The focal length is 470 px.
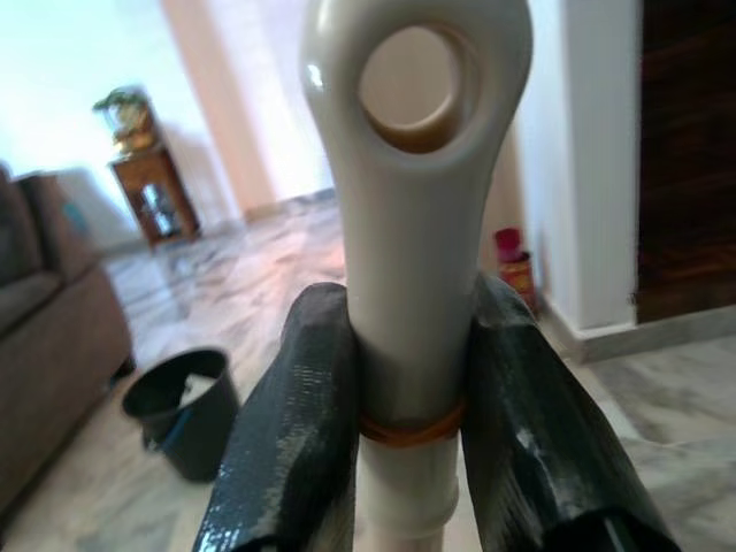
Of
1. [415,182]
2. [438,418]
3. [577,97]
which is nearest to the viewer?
[415,182]

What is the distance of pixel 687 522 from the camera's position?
0.842m

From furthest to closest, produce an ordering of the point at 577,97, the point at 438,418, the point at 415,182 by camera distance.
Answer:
the point at 577,97, the point at 438,418, the point at 415,182

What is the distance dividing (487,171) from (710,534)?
1.064 metres

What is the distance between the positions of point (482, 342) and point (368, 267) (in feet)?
0.072

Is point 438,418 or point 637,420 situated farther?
point 637,420

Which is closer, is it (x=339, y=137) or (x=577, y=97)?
(x=339, y=137)

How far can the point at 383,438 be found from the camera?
0.081 meters

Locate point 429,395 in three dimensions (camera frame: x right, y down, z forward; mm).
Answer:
(10, 20, 77)

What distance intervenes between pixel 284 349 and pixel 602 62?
105.0cm

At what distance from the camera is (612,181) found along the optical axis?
1.009 metres

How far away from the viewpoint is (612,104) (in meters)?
0.940

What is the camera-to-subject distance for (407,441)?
8.1 cm

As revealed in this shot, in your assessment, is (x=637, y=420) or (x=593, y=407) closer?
(x=593, y=407)

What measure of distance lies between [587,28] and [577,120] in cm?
16.8

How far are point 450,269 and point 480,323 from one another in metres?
0.014

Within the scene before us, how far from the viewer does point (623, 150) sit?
0.978 metres

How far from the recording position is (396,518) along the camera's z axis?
0.098 meters

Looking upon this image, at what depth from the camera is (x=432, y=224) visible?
6.2 centimetres

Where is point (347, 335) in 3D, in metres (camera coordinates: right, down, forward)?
(-0.003, 0.009, 0.072)

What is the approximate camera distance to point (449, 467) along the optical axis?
3.64 inches

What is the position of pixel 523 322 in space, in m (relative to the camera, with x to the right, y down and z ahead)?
(0.024, 0.007, 0.074)

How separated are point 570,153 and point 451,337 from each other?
3.458 feet
